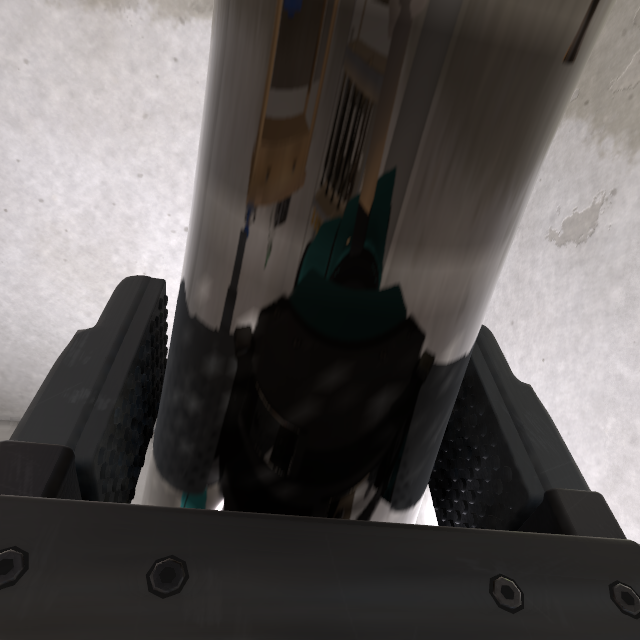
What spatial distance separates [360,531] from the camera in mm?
65

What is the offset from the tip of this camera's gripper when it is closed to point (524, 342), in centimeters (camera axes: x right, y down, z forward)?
(65.6, 6.2, 138.0)

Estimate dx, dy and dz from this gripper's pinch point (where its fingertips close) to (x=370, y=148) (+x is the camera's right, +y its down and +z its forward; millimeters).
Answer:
(10, -29, -76)

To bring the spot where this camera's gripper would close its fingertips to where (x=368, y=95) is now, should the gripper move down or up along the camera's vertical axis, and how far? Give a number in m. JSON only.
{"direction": "up", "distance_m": 0.034}

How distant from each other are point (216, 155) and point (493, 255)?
0.043 metres

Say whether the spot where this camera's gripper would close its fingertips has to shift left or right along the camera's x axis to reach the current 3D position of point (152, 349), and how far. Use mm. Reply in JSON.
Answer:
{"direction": "left", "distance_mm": 34}

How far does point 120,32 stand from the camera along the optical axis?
5.098 ft

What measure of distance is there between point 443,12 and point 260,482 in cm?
7.5

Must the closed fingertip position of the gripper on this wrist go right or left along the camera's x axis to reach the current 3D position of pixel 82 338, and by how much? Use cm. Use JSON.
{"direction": "left", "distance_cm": 4.2}

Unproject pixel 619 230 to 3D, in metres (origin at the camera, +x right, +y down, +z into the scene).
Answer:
(0.744, -0.222, 1.178)

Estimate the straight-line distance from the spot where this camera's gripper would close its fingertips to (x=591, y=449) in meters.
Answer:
1.289

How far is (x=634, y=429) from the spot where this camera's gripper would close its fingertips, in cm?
119.5

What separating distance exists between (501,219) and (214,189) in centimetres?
4.1

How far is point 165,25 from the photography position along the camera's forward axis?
154.9 cm

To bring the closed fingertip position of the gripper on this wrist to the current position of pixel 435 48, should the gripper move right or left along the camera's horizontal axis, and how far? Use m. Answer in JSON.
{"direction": "right", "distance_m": 0.016}

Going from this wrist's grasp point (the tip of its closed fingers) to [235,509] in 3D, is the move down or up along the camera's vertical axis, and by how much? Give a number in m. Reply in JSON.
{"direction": "down", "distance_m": 0.027}

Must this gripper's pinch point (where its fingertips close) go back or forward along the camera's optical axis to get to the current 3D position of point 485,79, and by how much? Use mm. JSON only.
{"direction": "back", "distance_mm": 79}

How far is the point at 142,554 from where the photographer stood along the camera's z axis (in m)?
0.057

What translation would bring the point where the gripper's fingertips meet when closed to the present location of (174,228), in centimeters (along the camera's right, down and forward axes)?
(-60.3, -39.1, 184.8)

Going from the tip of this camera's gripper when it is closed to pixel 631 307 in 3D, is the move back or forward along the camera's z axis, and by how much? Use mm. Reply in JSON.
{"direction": "forward", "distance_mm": 982}
